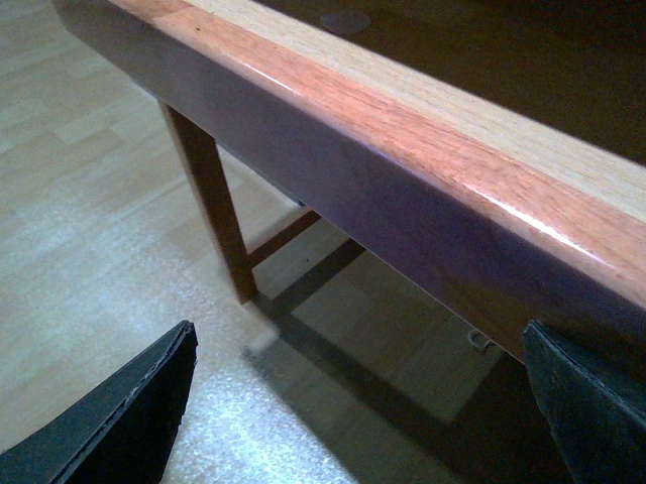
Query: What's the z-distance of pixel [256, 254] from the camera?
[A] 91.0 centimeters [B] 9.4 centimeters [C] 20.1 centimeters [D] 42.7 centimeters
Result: A
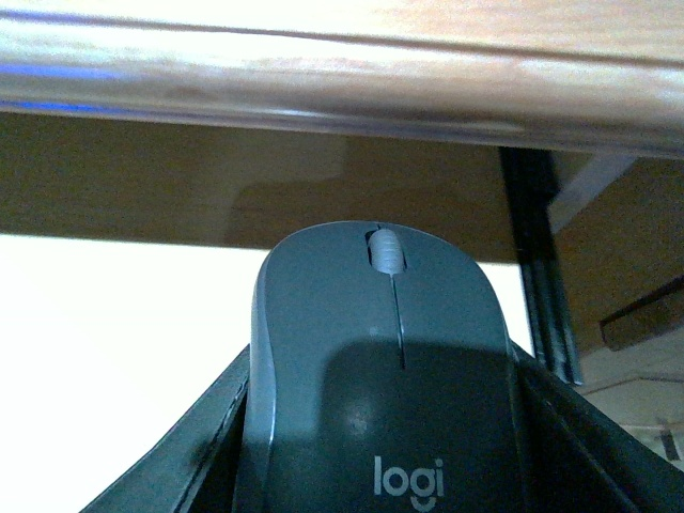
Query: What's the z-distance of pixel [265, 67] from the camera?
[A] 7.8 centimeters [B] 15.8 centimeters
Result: A
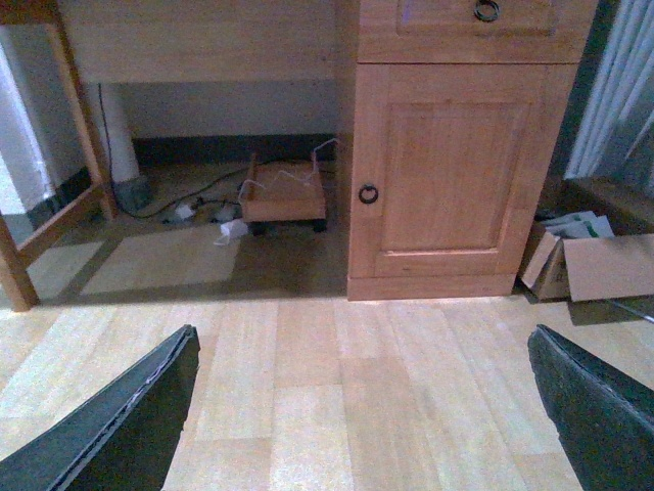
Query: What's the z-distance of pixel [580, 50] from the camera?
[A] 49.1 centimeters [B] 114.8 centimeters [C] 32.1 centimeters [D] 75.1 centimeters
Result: D
